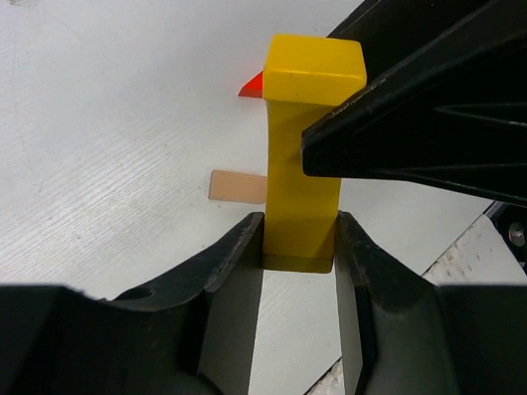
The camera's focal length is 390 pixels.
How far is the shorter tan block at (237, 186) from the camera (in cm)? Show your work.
True span ≈ 2.6 cm
Edges: (236, 201), (239, 173)
Span in pixels = √((239 - 236)² + (201 - 173)²) = 28 px
Distance from the camera = focal length × true span / span in pixels = 390 × 2.6 / 28 = 36.2 cm
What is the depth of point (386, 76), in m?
0.089
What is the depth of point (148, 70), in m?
0.356
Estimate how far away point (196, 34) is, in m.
0.376
